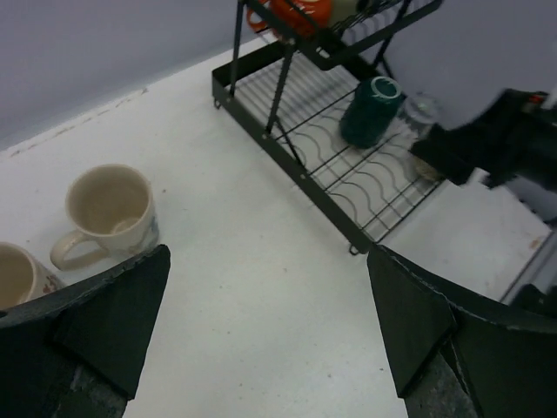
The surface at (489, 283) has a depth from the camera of 58.1 cm.
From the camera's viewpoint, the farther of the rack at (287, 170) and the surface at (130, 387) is the rack at (287, 170).
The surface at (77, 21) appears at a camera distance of 48.8 cm.
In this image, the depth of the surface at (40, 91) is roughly 52.8 cm.
